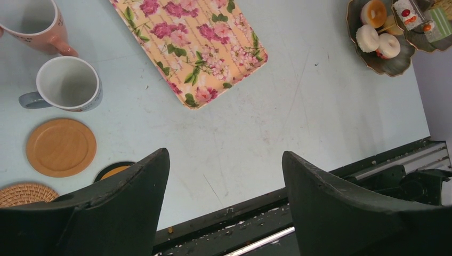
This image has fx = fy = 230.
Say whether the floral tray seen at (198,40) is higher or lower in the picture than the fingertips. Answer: Higher
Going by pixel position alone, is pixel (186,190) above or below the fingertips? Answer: Below
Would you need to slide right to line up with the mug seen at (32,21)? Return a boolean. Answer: False
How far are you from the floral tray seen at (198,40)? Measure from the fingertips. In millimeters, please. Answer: 354 millimeters
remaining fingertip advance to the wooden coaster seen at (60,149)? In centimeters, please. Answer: 11.4 centimeters
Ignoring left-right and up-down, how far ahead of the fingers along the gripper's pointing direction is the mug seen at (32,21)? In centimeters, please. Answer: 23.5 centimeters
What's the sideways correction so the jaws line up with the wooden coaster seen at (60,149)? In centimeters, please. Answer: 25.1 centimeters left
